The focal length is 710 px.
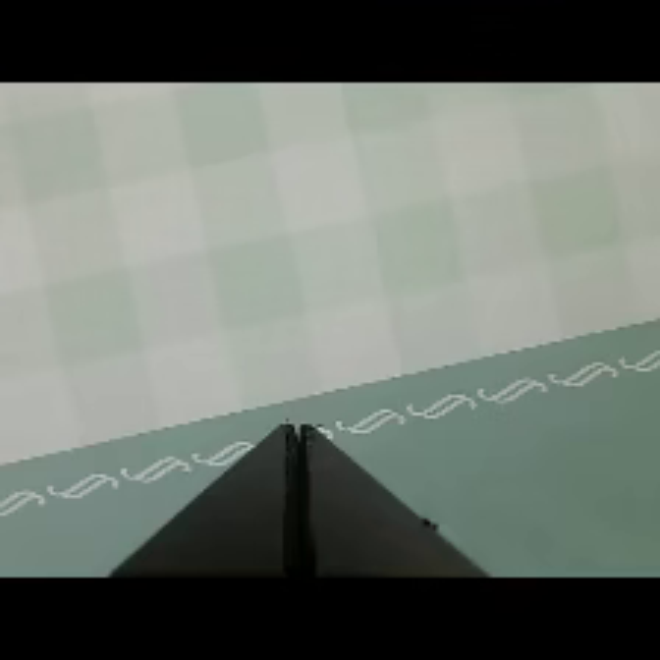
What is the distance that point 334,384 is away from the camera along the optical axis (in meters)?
0.34

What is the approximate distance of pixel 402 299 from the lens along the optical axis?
0.34 metres

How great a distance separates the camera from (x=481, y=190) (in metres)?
0.34

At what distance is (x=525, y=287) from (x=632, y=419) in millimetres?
82

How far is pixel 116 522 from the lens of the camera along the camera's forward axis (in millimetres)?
328

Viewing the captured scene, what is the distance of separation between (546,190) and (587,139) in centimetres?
3.1

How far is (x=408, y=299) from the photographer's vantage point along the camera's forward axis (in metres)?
0.34

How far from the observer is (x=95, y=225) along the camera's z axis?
33.4 cm

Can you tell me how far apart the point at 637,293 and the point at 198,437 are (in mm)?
221

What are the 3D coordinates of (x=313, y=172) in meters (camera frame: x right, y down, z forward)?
(0.003, -0.080, 0.336)

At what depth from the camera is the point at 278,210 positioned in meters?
0.34

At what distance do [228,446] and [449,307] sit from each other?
12.4 cm

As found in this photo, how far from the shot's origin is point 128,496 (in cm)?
32.8

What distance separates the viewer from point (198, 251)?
1.100 ft

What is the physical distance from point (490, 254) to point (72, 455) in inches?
8.64

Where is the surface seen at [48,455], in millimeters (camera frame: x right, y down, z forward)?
(-121, 53, 332)

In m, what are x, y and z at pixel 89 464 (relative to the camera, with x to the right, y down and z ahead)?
(-0.102, 0.057, 0.331)

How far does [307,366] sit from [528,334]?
10.7 centimetres
